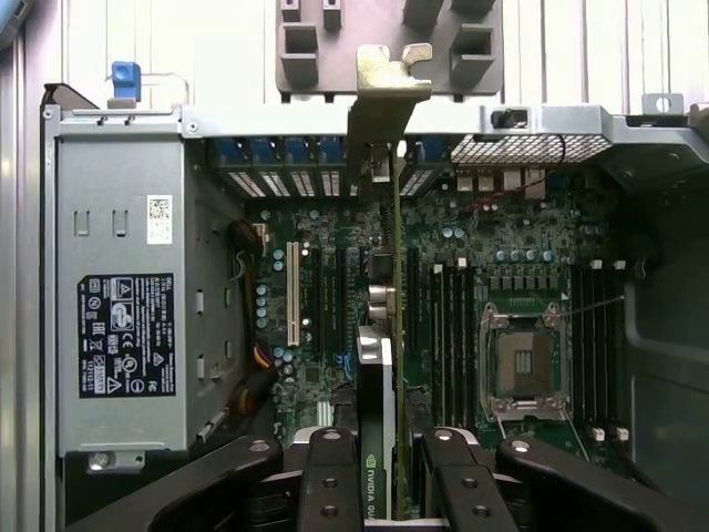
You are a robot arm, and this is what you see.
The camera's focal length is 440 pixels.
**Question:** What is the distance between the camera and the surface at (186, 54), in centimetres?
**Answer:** 39.4 centimetres

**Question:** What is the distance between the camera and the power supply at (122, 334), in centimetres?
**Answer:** 22.4 centimetres

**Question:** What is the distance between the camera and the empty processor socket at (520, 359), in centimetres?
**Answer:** 37.3 centimetres

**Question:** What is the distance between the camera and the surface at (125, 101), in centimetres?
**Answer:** 22.8 centimetres

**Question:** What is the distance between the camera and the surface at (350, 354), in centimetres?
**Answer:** 37.0 centimetres

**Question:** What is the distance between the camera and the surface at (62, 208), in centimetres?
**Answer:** 22.4 centimetres

